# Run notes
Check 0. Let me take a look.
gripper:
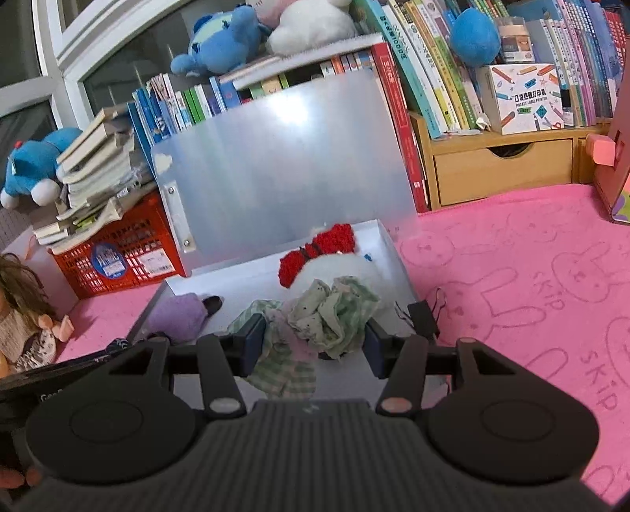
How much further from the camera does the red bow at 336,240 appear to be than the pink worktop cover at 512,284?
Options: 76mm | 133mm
76mm
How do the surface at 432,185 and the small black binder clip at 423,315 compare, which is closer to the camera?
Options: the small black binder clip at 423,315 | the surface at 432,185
the small black binder clip at 423,315
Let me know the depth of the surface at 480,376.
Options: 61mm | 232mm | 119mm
61mm
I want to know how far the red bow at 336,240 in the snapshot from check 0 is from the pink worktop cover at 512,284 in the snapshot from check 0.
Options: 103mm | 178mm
178mm
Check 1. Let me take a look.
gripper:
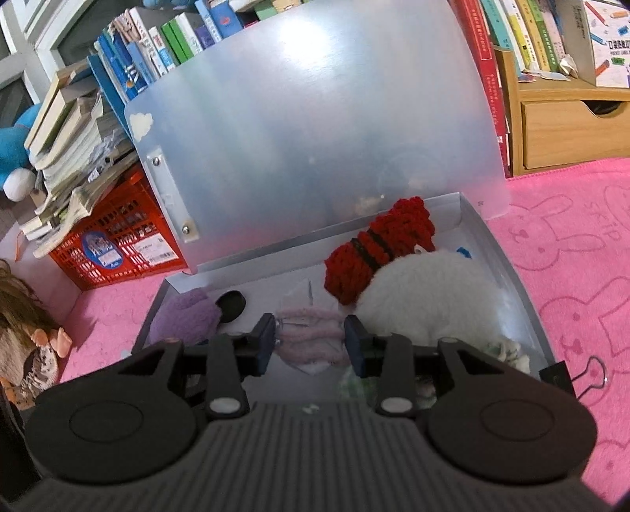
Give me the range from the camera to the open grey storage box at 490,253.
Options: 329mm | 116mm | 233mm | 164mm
164mm
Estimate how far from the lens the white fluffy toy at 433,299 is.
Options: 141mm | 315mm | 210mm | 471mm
141mm
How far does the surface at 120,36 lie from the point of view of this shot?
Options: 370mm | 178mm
178mm
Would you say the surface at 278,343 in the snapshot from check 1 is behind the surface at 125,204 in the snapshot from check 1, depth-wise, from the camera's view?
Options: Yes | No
No
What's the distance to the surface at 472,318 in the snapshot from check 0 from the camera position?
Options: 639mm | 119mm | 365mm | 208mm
208mm
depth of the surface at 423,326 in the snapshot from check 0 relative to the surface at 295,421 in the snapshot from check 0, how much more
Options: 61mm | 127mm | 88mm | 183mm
127mm
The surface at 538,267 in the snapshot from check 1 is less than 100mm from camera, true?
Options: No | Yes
No
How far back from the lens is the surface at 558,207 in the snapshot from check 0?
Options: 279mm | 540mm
279mm
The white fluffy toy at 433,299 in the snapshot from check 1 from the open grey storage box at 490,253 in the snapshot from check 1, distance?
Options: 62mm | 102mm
62mm
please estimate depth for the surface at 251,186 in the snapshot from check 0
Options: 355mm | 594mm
355mm
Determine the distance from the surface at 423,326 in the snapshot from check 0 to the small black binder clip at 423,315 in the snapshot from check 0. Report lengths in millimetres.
9mm.
